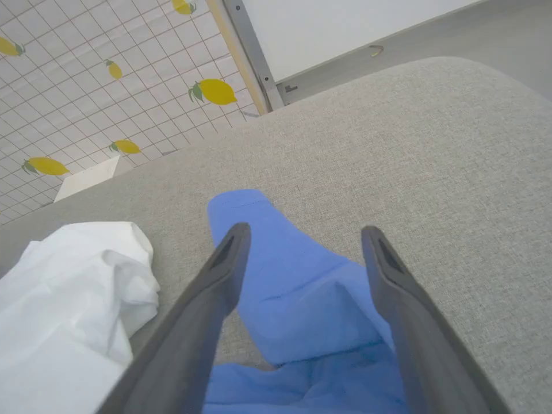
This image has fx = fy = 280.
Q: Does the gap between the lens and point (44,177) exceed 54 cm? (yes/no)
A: yes
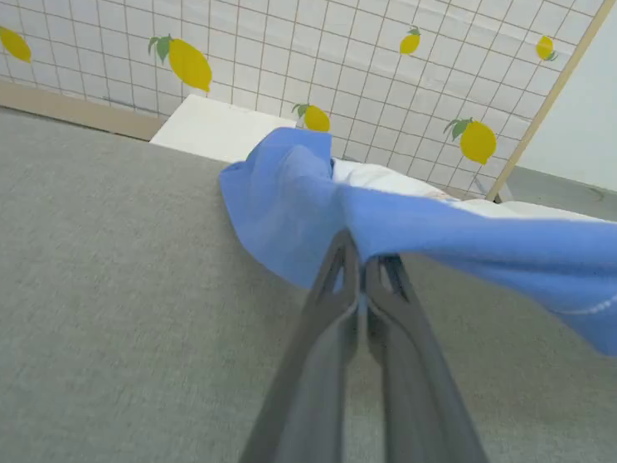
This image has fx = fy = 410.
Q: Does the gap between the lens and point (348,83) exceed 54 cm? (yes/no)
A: yes
